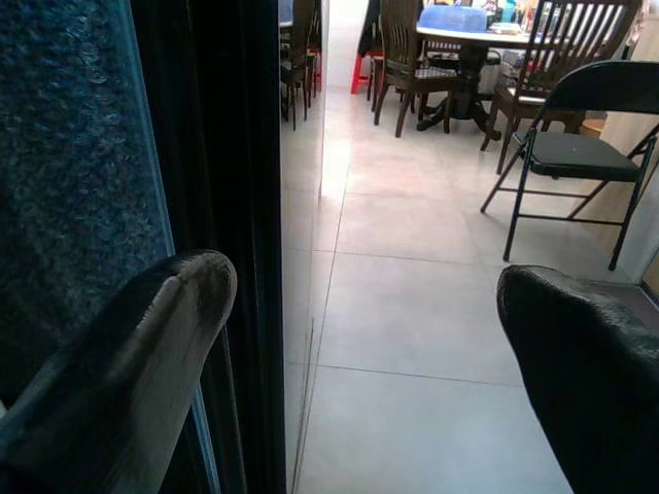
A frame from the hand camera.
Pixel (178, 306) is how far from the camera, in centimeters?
around 7.3 cm
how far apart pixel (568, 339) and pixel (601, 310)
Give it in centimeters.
around 0.9 cm
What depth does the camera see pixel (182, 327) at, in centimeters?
around 7.5 cm
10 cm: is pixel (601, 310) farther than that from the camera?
nope
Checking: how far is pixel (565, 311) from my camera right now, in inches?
around 3.0 in
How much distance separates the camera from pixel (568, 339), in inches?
around 3.0 in
